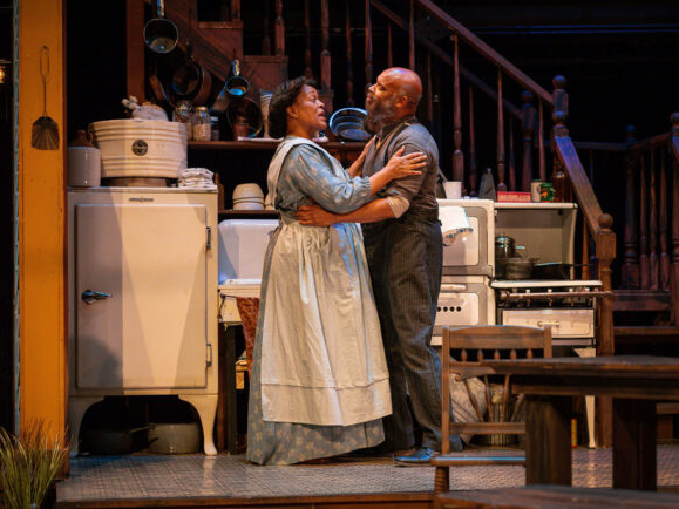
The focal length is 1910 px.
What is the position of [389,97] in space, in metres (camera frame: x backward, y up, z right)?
(-9.16, 0.75, 0.24)

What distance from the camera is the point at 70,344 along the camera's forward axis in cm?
972

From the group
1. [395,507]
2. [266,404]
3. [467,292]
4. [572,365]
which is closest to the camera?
[572,365]

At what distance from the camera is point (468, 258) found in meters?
10.6

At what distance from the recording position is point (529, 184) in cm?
1218

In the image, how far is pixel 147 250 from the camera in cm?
981

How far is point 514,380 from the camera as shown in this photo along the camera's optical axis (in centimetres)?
521

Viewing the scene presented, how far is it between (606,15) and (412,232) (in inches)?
303

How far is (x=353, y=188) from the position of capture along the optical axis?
8.60 m

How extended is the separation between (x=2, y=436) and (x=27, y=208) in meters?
1.07

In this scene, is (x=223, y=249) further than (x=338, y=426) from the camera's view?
Yes

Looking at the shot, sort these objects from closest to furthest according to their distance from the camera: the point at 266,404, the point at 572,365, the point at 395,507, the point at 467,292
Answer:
the point at 572,365
the point at 395,507
the point at 266,404
the point at 467,292

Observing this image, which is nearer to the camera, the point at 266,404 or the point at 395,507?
the point at 395,507

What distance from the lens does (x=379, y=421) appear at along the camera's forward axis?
893cm

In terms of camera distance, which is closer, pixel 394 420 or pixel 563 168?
pixel 394 420

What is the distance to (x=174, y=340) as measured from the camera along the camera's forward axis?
9814 millimetres

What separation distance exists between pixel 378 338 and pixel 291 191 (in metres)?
0.79

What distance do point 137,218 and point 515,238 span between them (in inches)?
118

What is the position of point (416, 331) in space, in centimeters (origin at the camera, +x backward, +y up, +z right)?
(-881, -35, 36)

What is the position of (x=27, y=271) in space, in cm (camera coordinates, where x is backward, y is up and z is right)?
(-833, -7, -136)

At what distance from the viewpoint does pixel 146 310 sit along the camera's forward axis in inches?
386

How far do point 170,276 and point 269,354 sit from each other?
1.25 meters

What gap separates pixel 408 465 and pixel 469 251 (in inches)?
86.3
